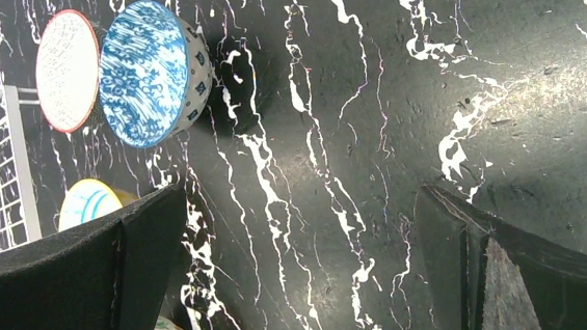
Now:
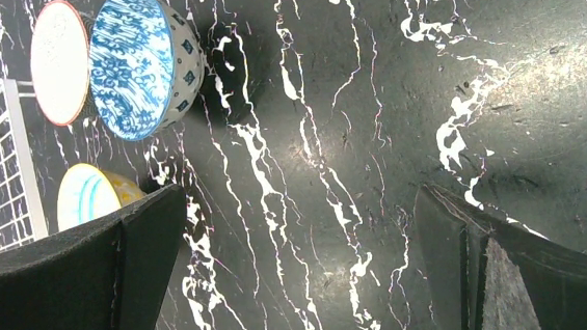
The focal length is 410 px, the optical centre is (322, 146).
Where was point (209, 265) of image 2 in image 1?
[209, 272]
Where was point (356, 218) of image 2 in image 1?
[360, 225]
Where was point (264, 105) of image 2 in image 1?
[271, 116]
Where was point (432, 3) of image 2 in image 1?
[436, 25]
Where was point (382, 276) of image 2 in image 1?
[384, 281]
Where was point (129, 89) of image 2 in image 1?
[136, 98]
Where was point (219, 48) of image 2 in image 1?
[228, 61]
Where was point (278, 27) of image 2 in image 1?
[288, 43]
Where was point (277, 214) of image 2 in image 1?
[281, 221]
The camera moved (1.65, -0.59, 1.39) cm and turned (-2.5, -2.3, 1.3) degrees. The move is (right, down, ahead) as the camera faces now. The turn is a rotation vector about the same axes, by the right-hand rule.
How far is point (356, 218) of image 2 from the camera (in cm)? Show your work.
Same point in image 1: (360, 225)
Lens distortion: small
Without the rotation = (360, 225) rotated by (2.5, 2.3, -1.3) degrees = (378, 206)
Disparity in x = 378 - 356 = 22 px
Pixels from centre = 378 - 322 = 56 px
Depth = (focal length * move right - pixels from centre * move ahead) / disparity = (410 * 1.65 - 56 * 1.39) / 22 = (676.5 - 77.84) / 22 = 598.66 / 22 = 27.2 cm
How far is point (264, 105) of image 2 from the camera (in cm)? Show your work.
Same point in image 1: (271, 116)
Lens distortion: small
Without the rotation = (271, 116) rotated by (2.5, 2.3, -1.3) degrees = (287, 99)
Disparity in x = 287 - 264 = 23 px
Pixels from centre = 287 - 322 = -35 px
Depth = (focal length * move right - pixels from centre * move ahead) / disparity = (410 * 1.65 - (-35) * 1.39) / 23 = (676.5 - (-48.65)) / 23 = 725.15 / 23 = 31.5 cm
